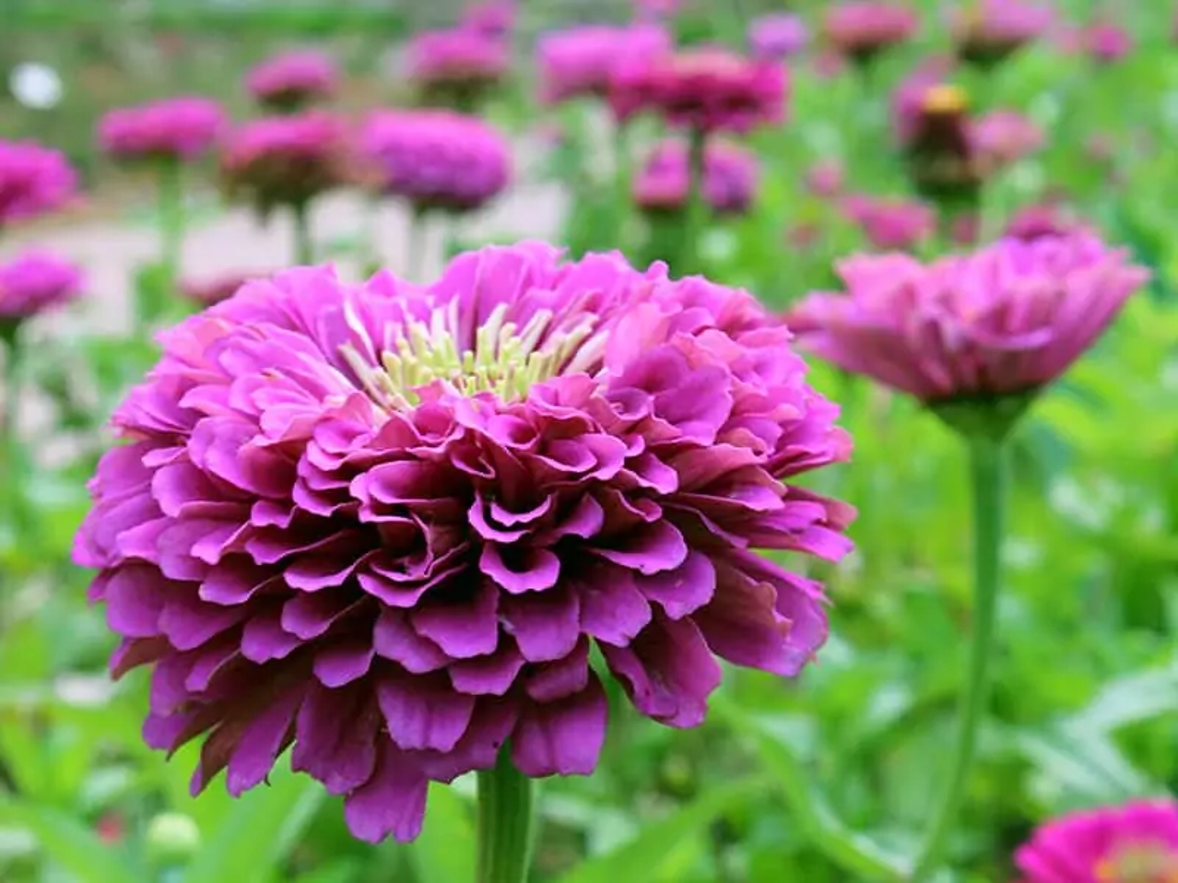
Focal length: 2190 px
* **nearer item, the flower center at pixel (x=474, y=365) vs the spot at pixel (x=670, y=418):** The spot at pixel (x=670, y=418)
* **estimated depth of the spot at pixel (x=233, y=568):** 9 in
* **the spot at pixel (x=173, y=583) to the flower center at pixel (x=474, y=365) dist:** 2 in
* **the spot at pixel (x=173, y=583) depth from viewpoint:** 10 in
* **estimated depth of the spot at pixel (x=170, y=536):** 9 in
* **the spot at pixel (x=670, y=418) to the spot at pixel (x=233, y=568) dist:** 2 in
